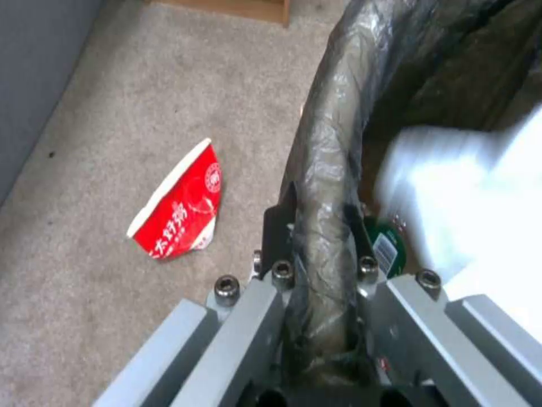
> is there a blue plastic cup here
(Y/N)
N.
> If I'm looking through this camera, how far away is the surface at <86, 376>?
366mm.
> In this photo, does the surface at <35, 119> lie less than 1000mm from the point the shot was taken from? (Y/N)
Y.
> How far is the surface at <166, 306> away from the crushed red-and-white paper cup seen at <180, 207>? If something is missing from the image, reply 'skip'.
115mm.
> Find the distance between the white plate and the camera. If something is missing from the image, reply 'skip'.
skip
